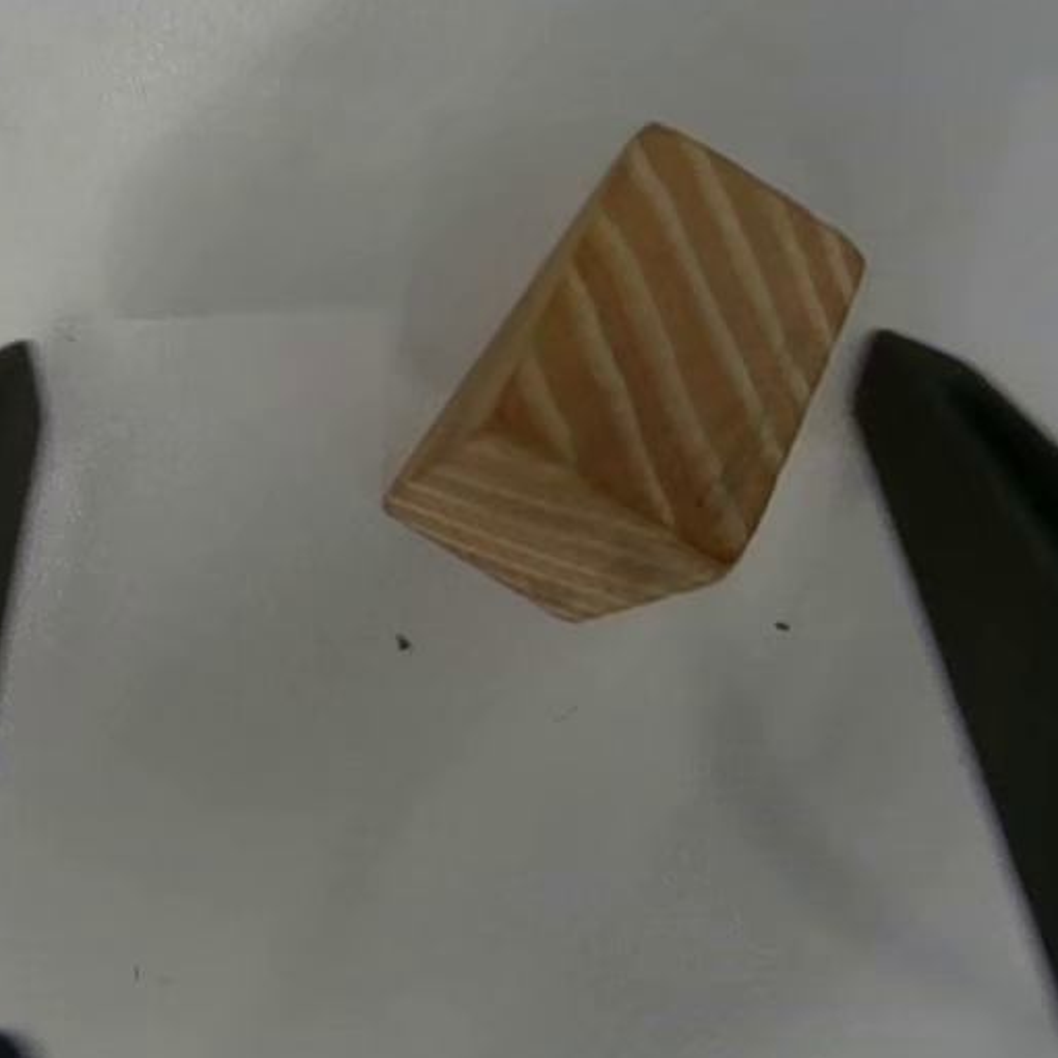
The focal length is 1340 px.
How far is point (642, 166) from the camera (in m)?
0.120
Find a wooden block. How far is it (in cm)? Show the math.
Pixel: (626, 381)
Edge pixels: (514, 308), (779, 478)
Apparent size = sqrt((779 - 514)**2 + (478 - 308)**2) = 315 px
Physical size ~ 2.7 cm
Distance from the camera = focal length * physical size / apparent size = 1340 * 2.7 / 315 = 11.5 cm
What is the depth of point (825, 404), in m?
0.130
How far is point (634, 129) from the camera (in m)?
0.122
